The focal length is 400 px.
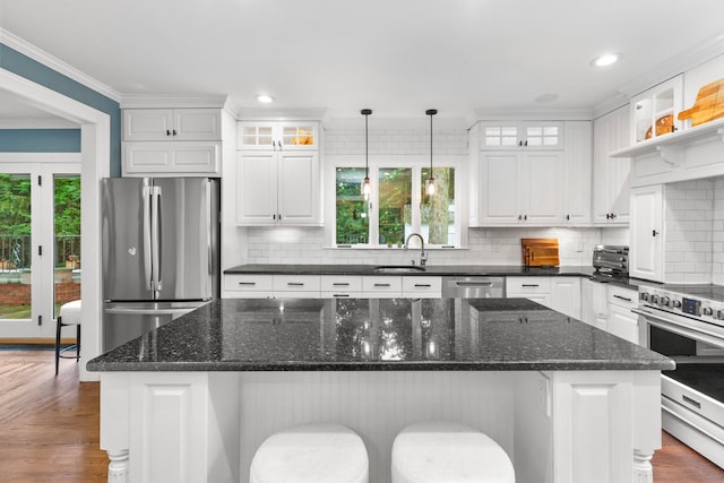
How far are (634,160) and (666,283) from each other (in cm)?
105

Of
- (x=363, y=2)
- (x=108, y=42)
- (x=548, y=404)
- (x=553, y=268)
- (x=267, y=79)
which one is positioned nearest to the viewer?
(x=548, y=404)

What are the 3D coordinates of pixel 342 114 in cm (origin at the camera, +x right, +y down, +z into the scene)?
(-21, -138, 431)

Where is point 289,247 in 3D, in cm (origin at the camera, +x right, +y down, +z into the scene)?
(-84, 7, 457)

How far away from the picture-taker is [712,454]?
227 centimetres

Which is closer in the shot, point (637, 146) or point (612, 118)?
point (637, 146)

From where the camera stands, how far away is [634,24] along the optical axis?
96.7 inches

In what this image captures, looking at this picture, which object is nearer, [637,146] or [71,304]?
[637,146]

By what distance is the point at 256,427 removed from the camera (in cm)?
159

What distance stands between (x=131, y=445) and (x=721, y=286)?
368cm

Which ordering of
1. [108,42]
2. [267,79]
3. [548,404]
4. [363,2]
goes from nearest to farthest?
[548,404]
[363,2]
[108,42]
[267,79]

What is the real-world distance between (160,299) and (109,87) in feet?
6.31

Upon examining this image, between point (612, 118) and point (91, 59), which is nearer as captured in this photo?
point (91, 59)

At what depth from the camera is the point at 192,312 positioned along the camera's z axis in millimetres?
1961

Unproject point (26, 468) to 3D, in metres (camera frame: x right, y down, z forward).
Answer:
(-1.92, 1.30, 2.27)

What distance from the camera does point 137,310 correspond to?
3502 millimetres

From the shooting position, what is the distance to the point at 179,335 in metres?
1.51

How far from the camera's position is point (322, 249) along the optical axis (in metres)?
4.58

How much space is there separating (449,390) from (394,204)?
10.7ft

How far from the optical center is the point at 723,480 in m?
2.13

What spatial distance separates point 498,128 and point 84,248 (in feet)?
13.5

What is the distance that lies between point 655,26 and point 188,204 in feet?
12.1

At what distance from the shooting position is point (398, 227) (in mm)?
4664
